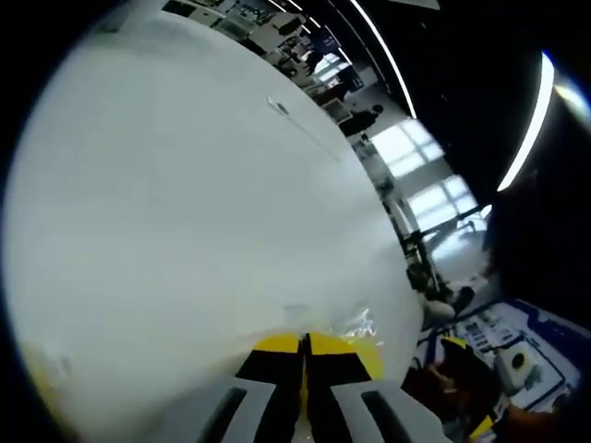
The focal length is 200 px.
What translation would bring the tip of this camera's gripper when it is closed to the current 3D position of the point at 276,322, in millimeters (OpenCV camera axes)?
(-18, 10, 8)

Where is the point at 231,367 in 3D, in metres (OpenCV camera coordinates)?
(-0.043, 0.074, 0.089)

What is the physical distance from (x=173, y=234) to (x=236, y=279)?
0.168 feet

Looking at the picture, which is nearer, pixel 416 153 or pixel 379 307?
pixel 379 307

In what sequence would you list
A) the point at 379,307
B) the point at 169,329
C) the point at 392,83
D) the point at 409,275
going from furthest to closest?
the point at 392,83 → the point at 409,275 → the point at 379,307 → the point at 169,329

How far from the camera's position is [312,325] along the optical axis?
16.0 centimetres

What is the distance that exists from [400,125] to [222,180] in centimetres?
550.2

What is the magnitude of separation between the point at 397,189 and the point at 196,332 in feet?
15.37

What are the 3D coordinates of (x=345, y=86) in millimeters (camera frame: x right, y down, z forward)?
(707, -2668, 2567)

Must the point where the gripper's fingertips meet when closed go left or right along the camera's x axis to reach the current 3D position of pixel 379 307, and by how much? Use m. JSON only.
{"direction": "right", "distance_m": 0.127}

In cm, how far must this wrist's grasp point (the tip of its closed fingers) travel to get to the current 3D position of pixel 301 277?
5.5

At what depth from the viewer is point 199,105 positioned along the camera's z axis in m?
0.15

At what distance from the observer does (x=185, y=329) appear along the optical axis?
0.265 feet

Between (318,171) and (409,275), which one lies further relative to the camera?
(409,275)

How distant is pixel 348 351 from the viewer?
0.08 m

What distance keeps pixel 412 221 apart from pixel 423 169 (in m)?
1.31

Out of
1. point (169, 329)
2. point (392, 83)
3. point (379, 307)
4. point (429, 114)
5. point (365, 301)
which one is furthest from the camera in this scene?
point (392, 83)

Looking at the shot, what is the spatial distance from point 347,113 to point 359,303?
10.006 ft

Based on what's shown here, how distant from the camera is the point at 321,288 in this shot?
19.5 centimetres

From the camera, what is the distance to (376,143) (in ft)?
14.33

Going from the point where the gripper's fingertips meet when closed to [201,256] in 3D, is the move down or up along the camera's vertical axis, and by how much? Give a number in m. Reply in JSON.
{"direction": "up", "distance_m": 0.040}

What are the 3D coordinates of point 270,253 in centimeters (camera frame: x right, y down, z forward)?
(-2.9, 1.1, 15.8)

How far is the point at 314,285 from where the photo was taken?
187 mm

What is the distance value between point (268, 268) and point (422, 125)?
18.142 ft

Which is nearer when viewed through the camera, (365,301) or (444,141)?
(365,301)

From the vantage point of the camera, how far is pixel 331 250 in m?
0.24

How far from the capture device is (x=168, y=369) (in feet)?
0.20
